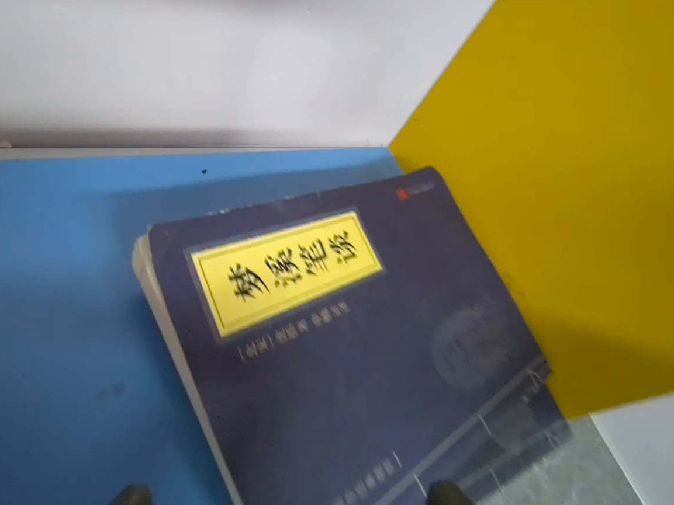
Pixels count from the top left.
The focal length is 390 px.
Find the distance between the point at x=416, y=178 and the camera. (Unit: millimeters)
=> The depth is 244mm.
Depth order question: does the point at x=669, y=201 come after the point at x=27, y=403 going away from the camera?
=> Yes.
Estimate how far from the lens the point at x=546, y=232 is. (Unit: millimeters)
=> Around 227mm.
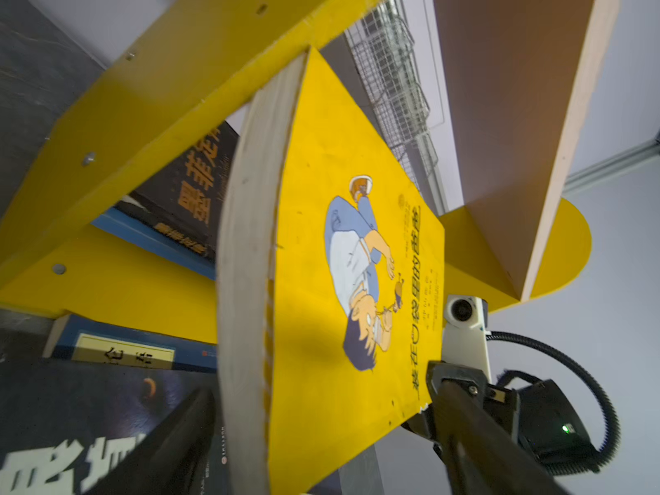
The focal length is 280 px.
Find the distance between the point at x=454, y=333 and the camera. (Unit: millimeters)
=> The depth is 280mm.
Depth order question: does the point at x=5, y=459 come after the point at x=478, y=460 going away from the camera?
=> Yes.
Estimate how far from the lens the point at x=537, y=318 is. (Unit: millimeters)
=> Around 746mm.
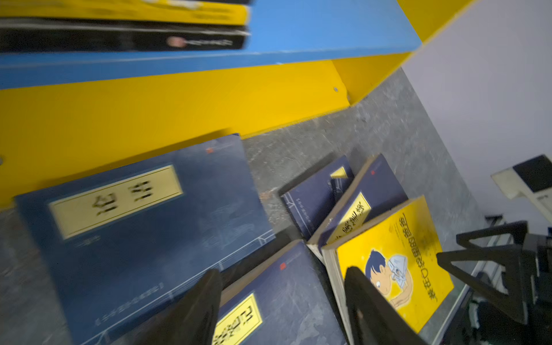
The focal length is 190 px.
Find the distance between the point at x=434, y=247 and the camera. (Unit: millimeters)
=> The depth is 289mm.
Depth order question: does the point at x=84, y=333 come after the point at x=455, y=200 going away from the camera?
=> No.
Estimate how far from the lens the point at x=445, y=37 is. (Unit: millimeters)
=> Around 458mm.
